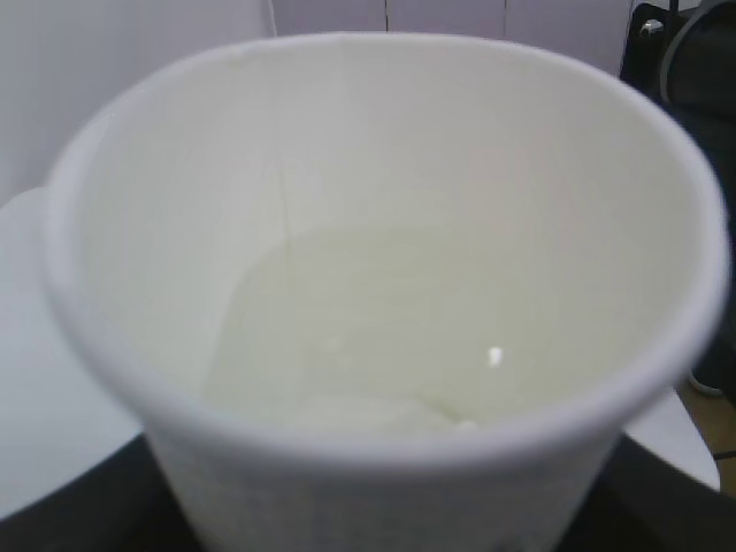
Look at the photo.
[request] how far apart the point at (x=130, y=33) and the point at (x=547, y=24)
Answer in mm. Roughly is fine. Format: JSON
[reply] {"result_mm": 779}
[request] The point at (x=51, y=77) or the point at (x=547, y=24), farther from camera? Format: JSON
[reply] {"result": "point at (x=547, y=24)"}
[request] The point at (x=368, y=20) is how far from the camera (mm)? Roughly is fine. Format: JSON
[reply] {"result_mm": 1101}
[request] Which one is closer up, the point at (x=67, y=113) or the point at (x=27, y=414)? Format: JSON
[reply] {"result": "point at (x=27, y=414)"}
[request] Distance of the point at (x=130, y=33) from the lens (mm)? Roughly is fine. Format: JSON
[reply] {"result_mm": 701}
